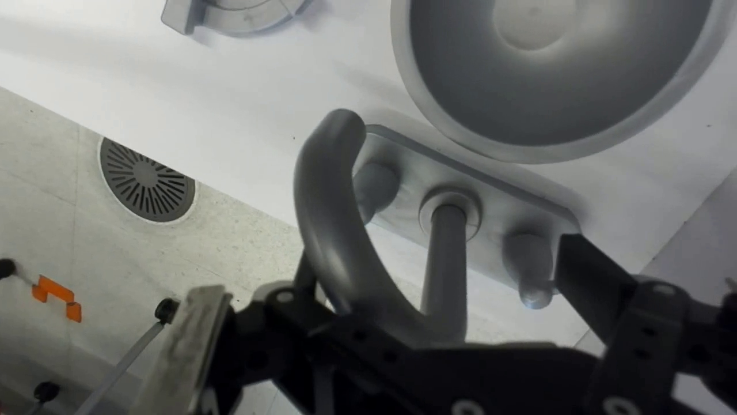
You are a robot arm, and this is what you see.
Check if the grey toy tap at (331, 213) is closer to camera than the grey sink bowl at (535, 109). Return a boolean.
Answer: True
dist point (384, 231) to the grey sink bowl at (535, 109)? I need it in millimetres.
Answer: 130
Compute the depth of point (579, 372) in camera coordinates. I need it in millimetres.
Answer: 88
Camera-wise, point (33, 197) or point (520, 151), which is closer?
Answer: point (520, 151)
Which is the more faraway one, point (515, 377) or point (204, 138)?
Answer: point (204, 138)
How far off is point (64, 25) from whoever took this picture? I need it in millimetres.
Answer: 312
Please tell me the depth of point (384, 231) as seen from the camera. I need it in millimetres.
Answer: 310
